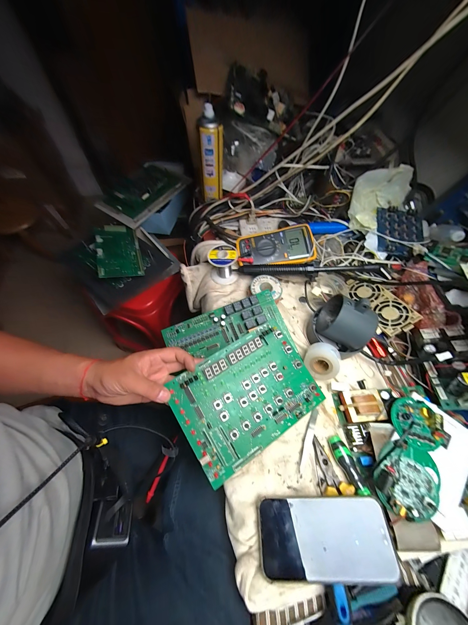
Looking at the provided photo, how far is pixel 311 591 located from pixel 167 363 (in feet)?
1.140

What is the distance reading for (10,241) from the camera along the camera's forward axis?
1124mm

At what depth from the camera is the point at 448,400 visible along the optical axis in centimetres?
34.8

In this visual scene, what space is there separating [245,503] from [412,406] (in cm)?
29.2

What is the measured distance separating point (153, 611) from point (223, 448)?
20.1cm

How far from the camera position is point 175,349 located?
1.111ft

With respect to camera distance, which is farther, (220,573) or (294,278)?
(294,278)

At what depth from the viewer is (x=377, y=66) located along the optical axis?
40.4 cm

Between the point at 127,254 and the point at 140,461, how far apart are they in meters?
0.536

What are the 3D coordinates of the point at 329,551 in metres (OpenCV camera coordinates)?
(0.118, 0.295, 0.268)

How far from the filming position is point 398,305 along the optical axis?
0.419 meters

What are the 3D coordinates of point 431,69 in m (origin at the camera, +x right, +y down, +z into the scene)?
(0.443, -0.545, 0.487)

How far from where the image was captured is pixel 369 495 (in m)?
0.295

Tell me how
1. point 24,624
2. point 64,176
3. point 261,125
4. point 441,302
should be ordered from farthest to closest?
point 64,176
point 261,125
point 441,302
point 24,624

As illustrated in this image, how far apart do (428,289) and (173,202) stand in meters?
0.780

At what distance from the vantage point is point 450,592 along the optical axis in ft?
0.902

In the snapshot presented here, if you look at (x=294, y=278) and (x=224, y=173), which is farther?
(x=224, y=173)

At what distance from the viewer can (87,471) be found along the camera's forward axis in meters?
0.330

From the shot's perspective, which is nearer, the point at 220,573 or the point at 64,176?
the point at 220,573

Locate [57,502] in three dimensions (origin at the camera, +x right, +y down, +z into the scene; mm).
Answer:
(-225, 242, 277)

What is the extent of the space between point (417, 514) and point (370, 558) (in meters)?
0.079

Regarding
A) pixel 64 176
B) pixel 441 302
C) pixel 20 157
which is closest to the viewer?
pixel 441 302

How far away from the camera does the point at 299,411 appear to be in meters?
0.349
